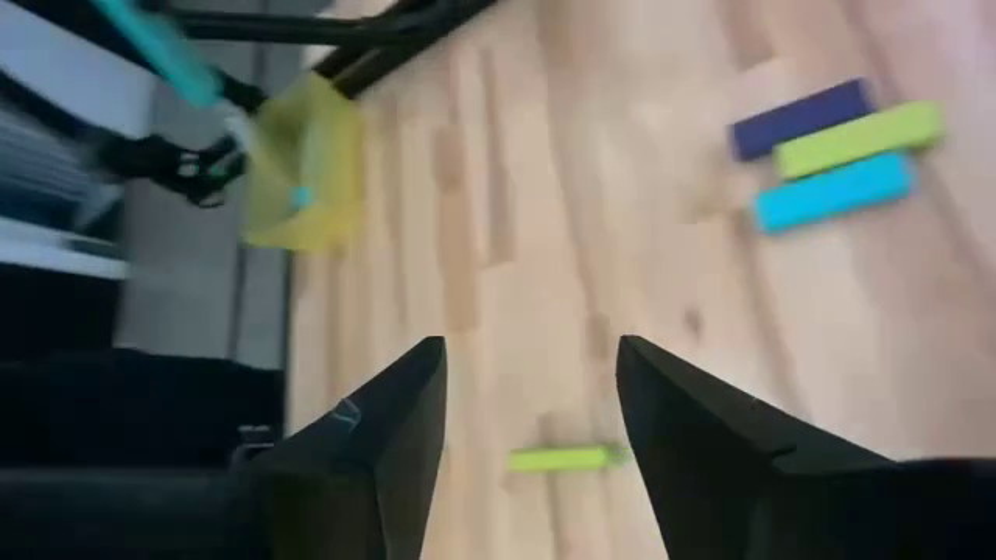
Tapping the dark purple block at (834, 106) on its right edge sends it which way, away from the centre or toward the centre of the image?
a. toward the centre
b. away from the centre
a.
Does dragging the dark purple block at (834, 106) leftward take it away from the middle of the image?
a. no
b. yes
a.
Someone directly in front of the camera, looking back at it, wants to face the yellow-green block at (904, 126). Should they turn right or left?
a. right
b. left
b.
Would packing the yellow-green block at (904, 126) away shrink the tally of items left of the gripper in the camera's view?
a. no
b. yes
a.
